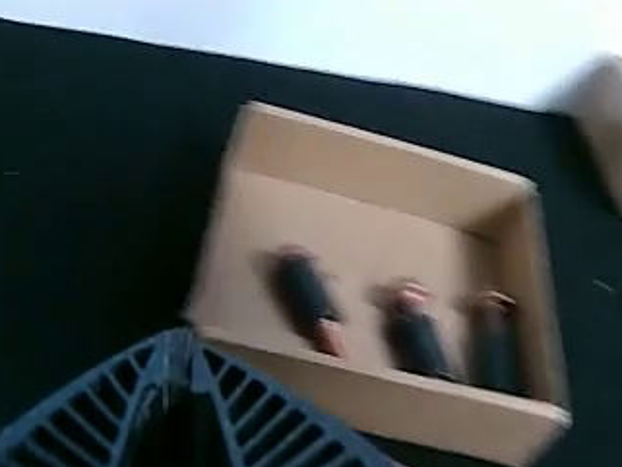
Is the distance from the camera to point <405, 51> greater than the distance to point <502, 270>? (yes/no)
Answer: yes
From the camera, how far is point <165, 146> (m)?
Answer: The depth is 0.487m.
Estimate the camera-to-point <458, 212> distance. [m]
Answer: Approximately 0.492m.
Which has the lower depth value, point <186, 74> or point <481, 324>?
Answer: Point <481, 324> is nearer the lens.
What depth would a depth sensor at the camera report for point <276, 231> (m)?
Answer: 0.460m.
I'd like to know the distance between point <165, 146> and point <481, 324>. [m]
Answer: Somewhere around 0.195m.
